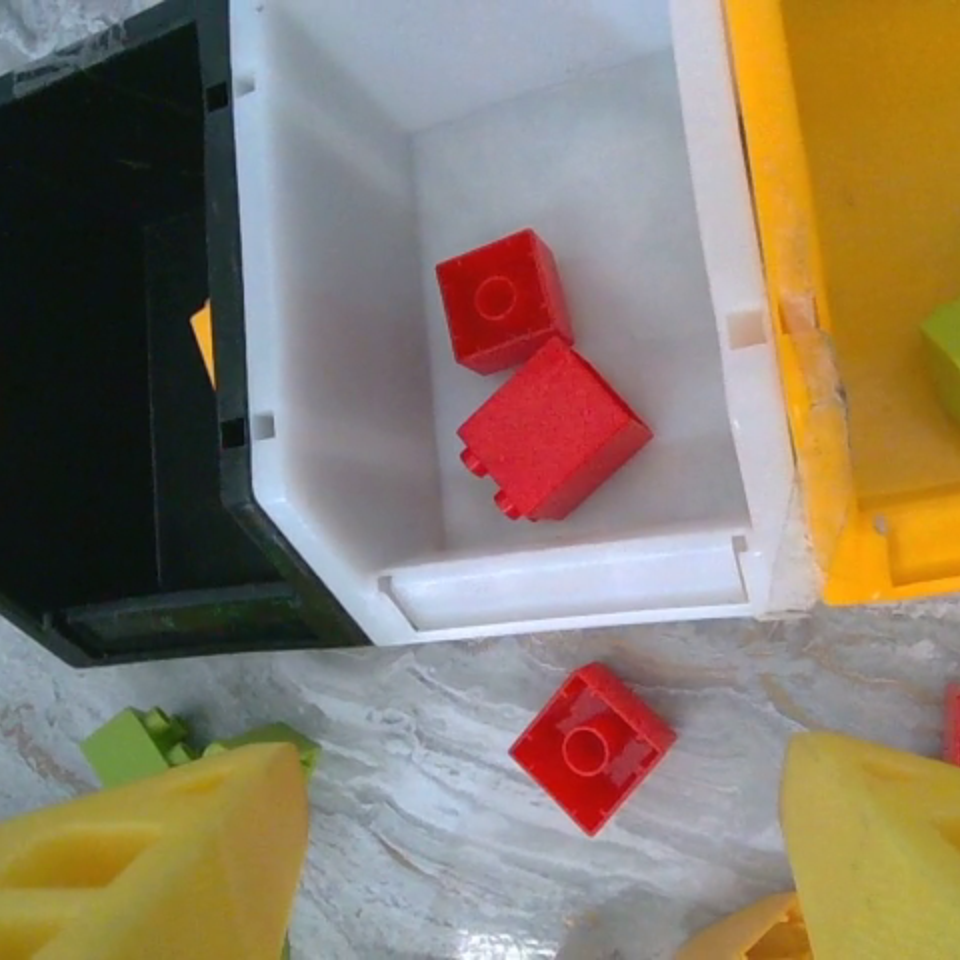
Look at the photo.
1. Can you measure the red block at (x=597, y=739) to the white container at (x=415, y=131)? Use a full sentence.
Measured in 3D, the distance from the red block at (x=597, y=739) to the white container at (x=415, y=131) is 20.4 centimetres.
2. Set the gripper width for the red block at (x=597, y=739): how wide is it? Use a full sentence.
The span of the red block at (x=597, y=739) from edge to edge is 3.1 centimetres.
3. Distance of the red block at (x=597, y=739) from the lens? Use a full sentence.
From the look of it, the red block at (x=597, y=739) is 21.1 centimetres from the camera.
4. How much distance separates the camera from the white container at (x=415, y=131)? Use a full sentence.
The white container at (x=415, y=131) lies at roughly 26.3 centimetres from the camera.
